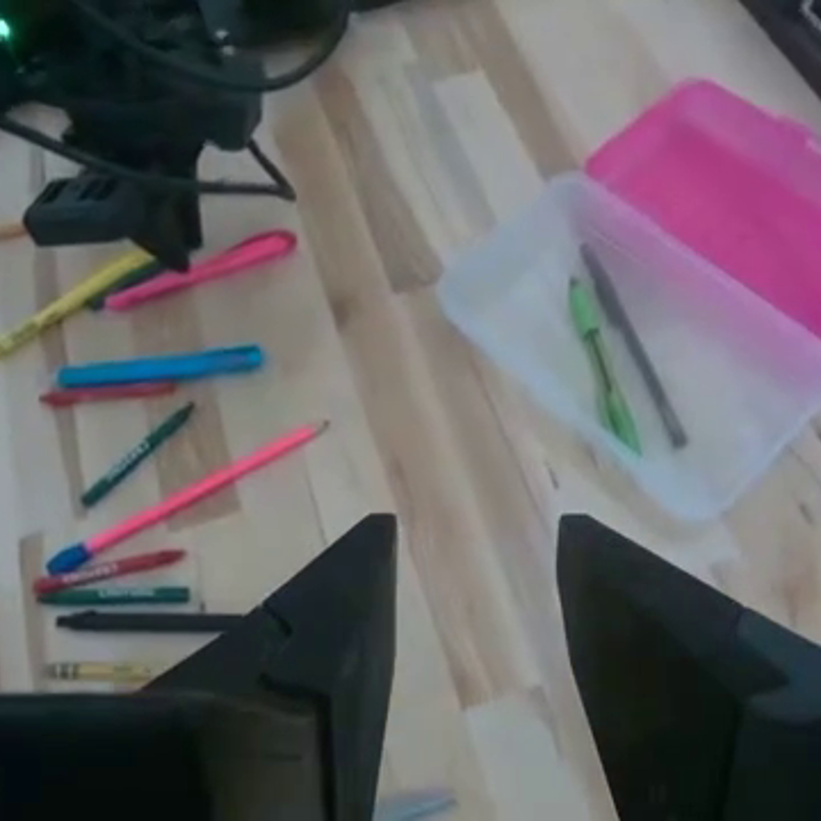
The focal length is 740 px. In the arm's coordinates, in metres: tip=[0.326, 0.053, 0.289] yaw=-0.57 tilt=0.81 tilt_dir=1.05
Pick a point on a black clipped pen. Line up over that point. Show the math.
Black clipped pen: at (605, 293)
Going straight down, the gripper lands at: (459, 708)
Error right in the image ~ 0.102 m
Error up in the image ~ 0.253 m
Image right, in the arm's axes = (cos(yaw), sin(yaw)) = (cos(-0.57), sin(-0.57)) = (0.842, -0.540)
Image up, in the arm's axes = (-sin(yaw), cos(yaw)) = (0.540, 0.842)
Move = error right * image right + error up * image up = 0.102 * (0.842, -0.540) + 0.253 * (0.540, 0.842) = (0.223, 0.158) m
Goal = tip + move = (0.326, 0.053) + (0.223, 0.158) = (0.549, 0.211) m
Length of the move = sqrt(0.223**2 + 0.158**2) = 0.273 m
Lined up to begin with (within 0.02 m)? 0.273 >= 0.02, so no
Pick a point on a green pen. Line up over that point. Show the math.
Green pen: at (174, 420)
Going straight down, the gripper lands at: (459, 708)
Error right in the image ~ -0.174 m
Error up in the image ~ 0.169 m
Image right, in the arm's axes = (cos(yaw), sin(yaw)) = (cos(-0.57), sin(-0.57)) = (0.842, -0.540)
Image up, in the arm's axes = (-sin(yaw), cos(yaw)) = (0.540, 0.842)
Move = error right * image right + error up * image up = -0.174 * (0.842, -0.540) + 0.169 * (0.540, 0.842) = (-0.055, 0.236) m
Goal = tip + move = (0.326, 0.053) + (-0.055, 0.236) = (0.271, 0.289) m
Length of the move = sqrt((-0.055)**2 + 0.236**2) = 0.242 m
Lined up to begin with (within 0.02 m)? 0.242 >= 0.02, so no
